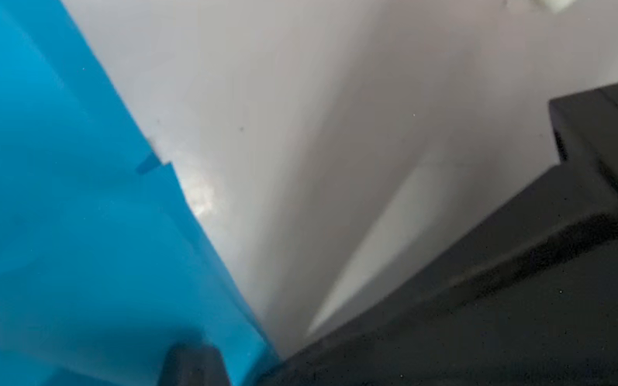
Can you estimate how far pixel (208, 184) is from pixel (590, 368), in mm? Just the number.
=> 63
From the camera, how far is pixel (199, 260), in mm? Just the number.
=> 105
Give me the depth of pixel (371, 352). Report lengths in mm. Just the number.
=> 109
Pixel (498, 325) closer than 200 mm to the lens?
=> yes
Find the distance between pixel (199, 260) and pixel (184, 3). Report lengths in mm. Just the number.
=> 47
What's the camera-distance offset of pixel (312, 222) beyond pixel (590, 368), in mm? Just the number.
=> 37
